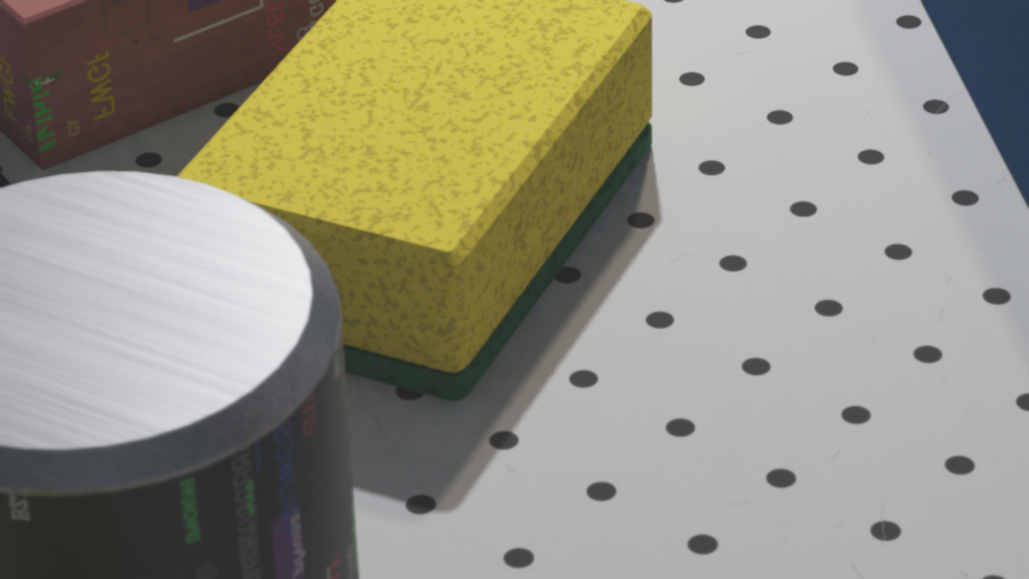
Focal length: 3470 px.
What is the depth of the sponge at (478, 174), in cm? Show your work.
Real size ≈ 7.0 cm
Endpoints: (314, 25), (569, 256)
Size in pixels = √((569 − 314)² + (256 − 25)²) = 344 px
Distance from the camera = focal length × real size ÷ size in pixels = 3470 × 7.0 ÷ 344 = 70.6 cm
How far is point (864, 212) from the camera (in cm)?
70.2
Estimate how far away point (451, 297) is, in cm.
64.1
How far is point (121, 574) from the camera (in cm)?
48.5
